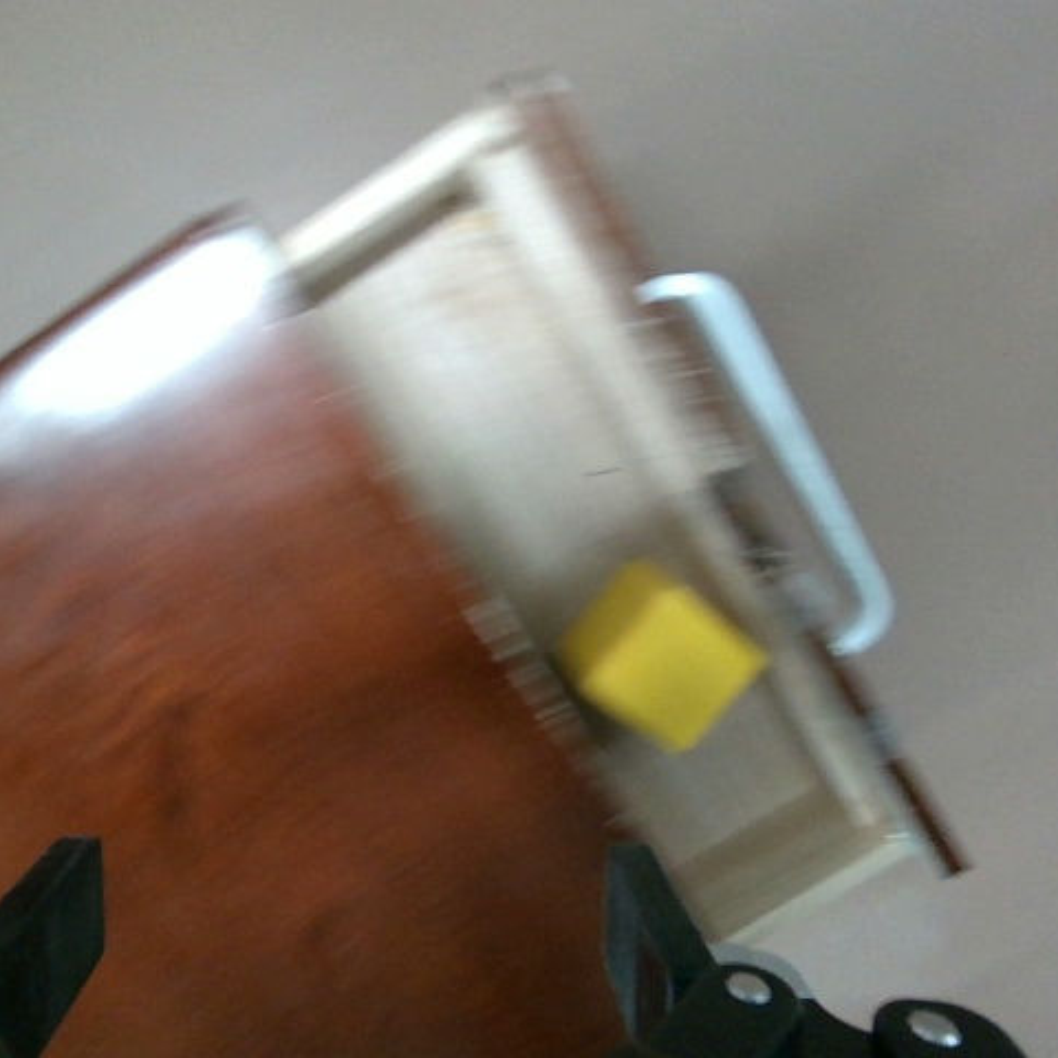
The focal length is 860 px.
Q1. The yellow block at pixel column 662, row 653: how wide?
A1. The true width of the yellow block at pixel column 662, row 653 is 6.5 centimetres.

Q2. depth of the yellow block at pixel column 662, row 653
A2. The yellow block at pixel column 662, row 653 sits 31.2 centimetres from the camera.

